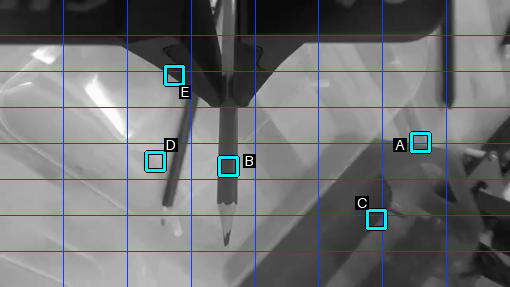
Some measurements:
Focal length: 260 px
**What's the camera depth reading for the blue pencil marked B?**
9.9 cm

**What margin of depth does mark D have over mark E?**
9.4 cm

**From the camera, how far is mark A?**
28.7 cm

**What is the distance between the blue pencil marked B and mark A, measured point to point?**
27.2 cm

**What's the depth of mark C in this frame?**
28.8 cm

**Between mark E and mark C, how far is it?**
28.7 cm

